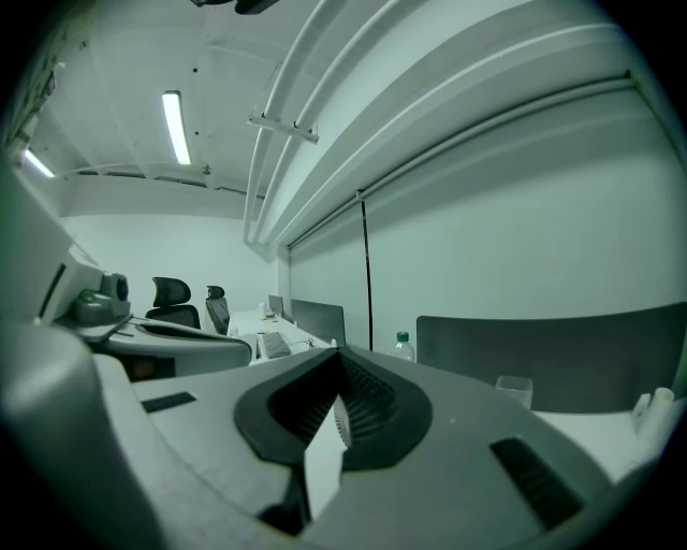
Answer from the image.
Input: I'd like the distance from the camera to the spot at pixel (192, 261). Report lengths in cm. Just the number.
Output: 228.2
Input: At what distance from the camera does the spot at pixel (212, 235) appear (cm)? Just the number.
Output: 255.3
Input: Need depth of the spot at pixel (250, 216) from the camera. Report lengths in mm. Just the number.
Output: 1929
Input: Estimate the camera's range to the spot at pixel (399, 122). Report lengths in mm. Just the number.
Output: 592
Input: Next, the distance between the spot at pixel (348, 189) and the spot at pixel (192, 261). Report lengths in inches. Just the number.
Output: 117.3
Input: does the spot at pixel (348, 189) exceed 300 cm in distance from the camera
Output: no
